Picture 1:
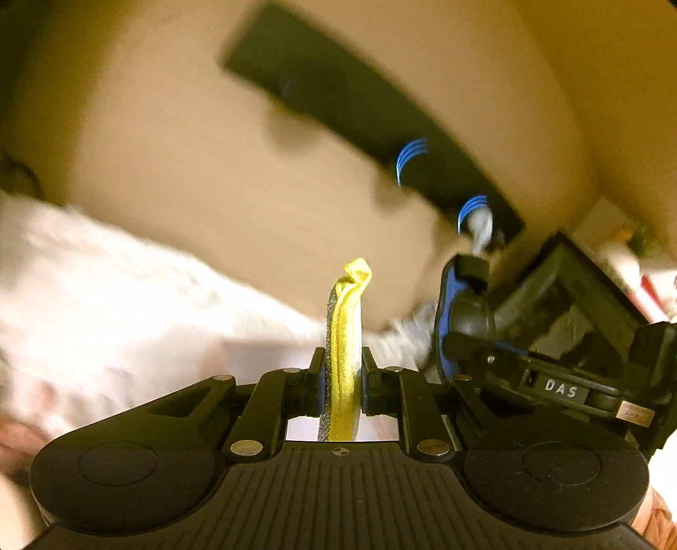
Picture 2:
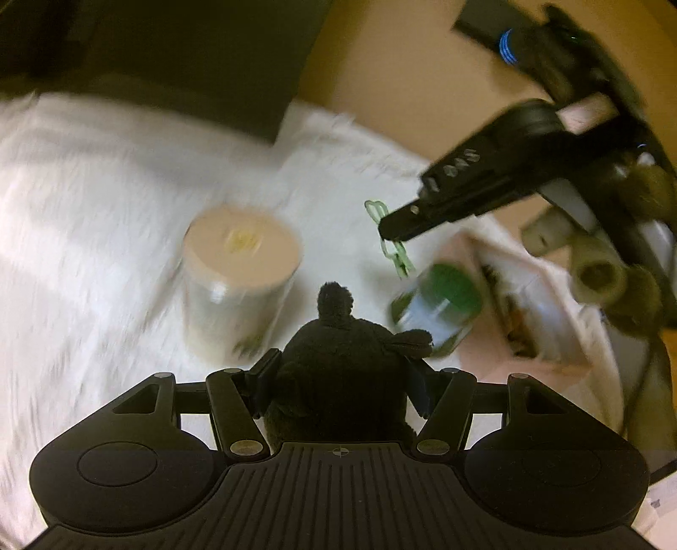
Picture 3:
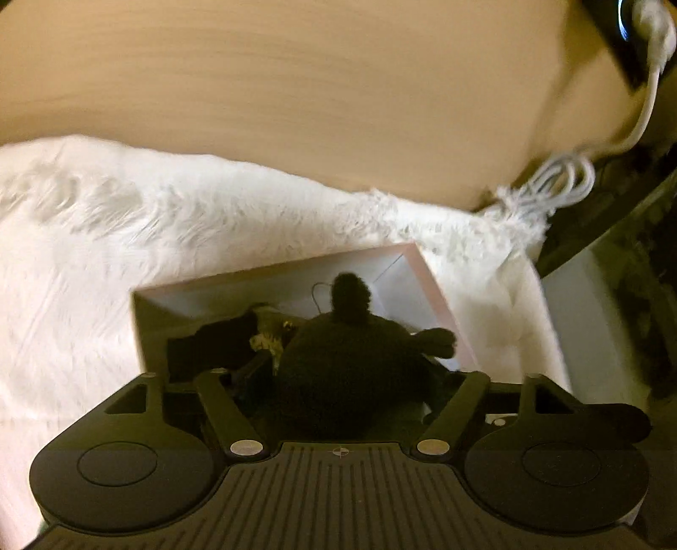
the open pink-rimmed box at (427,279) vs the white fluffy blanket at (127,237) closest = The white fluffy blanket.
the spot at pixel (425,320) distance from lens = 22.7 cm.
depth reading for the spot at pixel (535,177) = 25.2 cm.
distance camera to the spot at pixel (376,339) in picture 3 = 12.7 cm.
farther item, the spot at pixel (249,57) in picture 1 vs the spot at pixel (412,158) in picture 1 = The spot at pixel (412,158) in picture 1.
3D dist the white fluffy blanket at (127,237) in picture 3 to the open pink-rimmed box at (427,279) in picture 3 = 19.7 cm.
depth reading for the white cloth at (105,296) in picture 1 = 24.0 cm.
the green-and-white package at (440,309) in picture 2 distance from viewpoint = 27.4 cm.
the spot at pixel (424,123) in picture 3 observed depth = 20.5 cm.
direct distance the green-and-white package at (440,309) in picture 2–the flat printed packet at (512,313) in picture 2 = 14.0 cm.
